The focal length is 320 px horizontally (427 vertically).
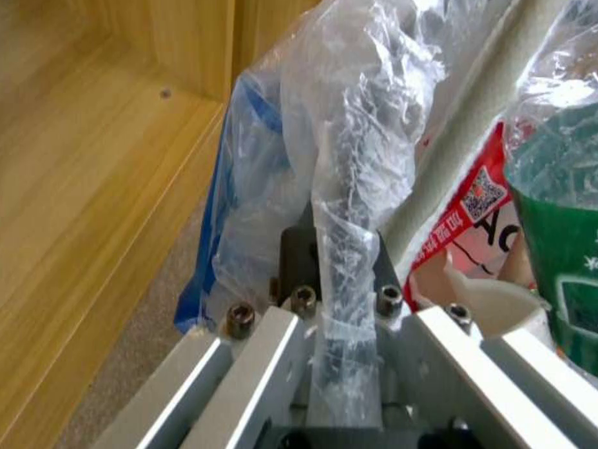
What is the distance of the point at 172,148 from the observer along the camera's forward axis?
392mm

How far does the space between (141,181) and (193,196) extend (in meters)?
0.090

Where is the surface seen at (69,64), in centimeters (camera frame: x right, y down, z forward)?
(-30.8, -16.1, 41.0)

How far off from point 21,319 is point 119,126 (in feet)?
0.631

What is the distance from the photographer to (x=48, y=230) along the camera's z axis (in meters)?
0.316

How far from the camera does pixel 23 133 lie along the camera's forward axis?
35.7 centimetres

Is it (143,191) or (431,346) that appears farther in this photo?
(143,191)

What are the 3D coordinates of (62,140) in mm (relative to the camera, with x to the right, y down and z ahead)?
(-279, -74, 362)

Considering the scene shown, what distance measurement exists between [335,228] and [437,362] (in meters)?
0.045

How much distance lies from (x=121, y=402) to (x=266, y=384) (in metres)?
0.357

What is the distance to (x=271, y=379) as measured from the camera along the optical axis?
7.5 centimetres

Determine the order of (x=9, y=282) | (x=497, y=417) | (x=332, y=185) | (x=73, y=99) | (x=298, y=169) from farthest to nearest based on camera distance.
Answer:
(x=73, y=99), (x=9, y=282), (x=298, y=169), (x=332, y=185), (x=497, y=417)

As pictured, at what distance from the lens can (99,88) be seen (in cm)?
40.4

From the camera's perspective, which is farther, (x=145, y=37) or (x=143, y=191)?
(x=145, y=37)

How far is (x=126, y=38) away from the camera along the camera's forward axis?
0.445 m

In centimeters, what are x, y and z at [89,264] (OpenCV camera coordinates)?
(-21.3, 3.0, 31.2)

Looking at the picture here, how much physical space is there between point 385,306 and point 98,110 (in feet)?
1.392

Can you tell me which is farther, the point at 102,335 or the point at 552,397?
the point at 102,335

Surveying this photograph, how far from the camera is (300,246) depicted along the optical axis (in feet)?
0.395

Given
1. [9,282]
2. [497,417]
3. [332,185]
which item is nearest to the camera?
[497,417]

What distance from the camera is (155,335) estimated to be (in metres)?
0.383

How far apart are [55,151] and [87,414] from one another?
0.739 feet

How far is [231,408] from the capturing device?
67 millimetres
